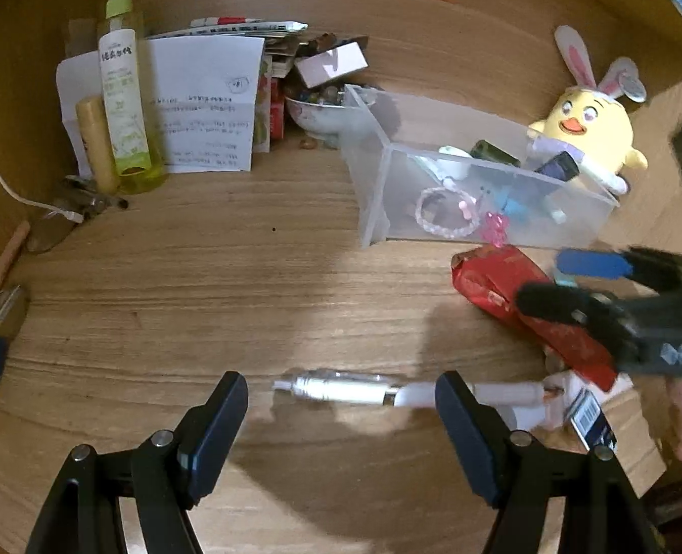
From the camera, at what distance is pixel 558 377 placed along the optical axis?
14.0cm

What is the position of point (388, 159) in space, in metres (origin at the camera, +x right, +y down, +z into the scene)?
(0.027, -0.068, 0.169)

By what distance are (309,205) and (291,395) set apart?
6.18 inches

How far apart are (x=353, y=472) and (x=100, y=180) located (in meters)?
0.316

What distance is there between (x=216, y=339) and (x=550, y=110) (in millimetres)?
578

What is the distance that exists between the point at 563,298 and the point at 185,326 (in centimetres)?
19.5

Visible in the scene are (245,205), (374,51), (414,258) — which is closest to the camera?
(414,258)

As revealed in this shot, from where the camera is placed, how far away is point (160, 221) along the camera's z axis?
0.218 meters

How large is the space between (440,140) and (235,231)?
0.817ft

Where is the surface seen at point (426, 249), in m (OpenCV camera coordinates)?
(0.064, -0.021, 0.227)

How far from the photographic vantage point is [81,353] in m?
0.134

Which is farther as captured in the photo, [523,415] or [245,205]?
[245,205]

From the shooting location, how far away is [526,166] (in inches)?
13.68

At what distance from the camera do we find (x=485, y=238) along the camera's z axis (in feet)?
0.771

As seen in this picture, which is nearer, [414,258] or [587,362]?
[587,362]

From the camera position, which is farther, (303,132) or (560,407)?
(303,132)

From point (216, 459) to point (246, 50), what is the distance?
10.59 inches

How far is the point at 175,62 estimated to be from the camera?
0.621ft

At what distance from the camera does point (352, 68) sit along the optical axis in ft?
0.934

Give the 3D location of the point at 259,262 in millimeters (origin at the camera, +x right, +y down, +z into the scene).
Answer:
(-53, -10, 199)

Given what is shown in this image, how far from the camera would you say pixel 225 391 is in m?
0.093

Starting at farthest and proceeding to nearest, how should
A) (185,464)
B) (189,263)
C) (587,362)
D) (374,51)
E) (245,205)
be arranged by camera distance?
(374,51)
(245,205)
(189,263)
(587,362)
(185,464)

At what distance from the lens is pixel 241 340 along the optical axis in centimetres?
15.8
